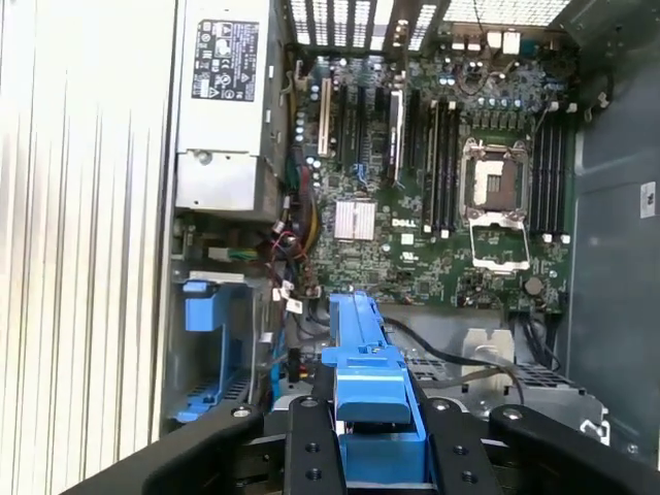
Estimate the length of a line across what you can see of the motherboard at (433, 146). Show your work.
True span ~ 28.8 cm
Edge pixels: (429, 304), (436, 54)
Apparent span = sqrt((436 - 429)**2 + (304 - 54)**2) = 250 px
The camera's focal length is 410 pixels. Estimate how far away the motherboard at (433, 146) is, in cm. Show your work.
Distance from the camera = focal length * true span / apparent span = 410 * 28.8 / 250 = 47.2 cm
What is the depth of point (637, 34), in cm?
36.7
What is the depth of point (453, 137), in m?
0.458
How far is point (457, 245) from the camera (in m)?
0.462
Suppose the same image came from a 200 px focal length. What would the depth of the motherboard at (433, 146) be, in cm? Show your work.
Distance from the camera = focal length * true span / apparent span = 200 * 28.8 / 250 = 23.0 cm
